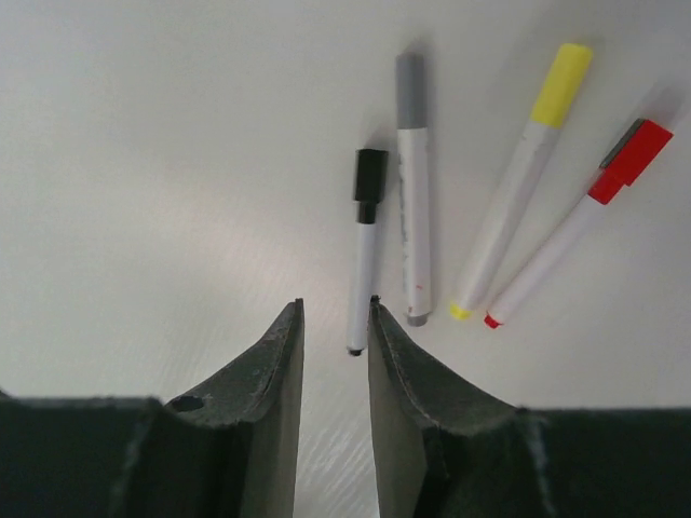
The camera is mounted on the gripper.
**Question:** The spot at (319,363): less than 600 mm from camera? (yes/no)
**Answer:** Yes

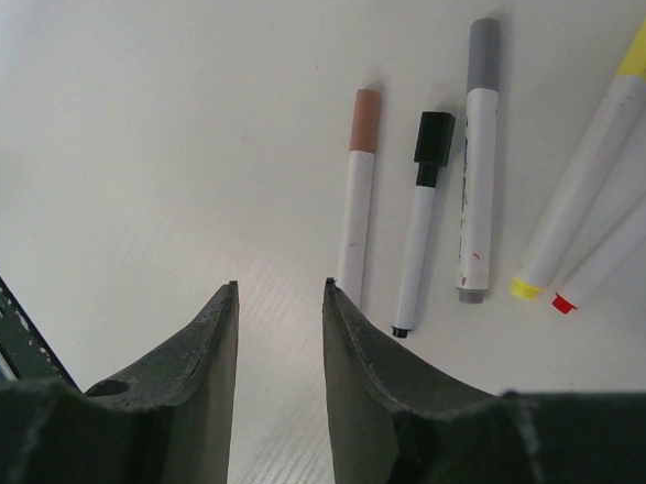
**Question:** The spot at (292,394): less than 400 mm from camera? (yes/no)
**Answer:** Yes

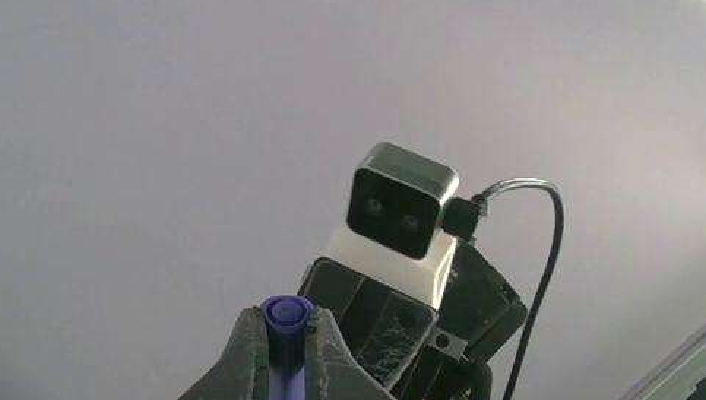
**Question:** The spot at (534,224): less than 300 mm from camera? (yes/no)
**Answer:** No

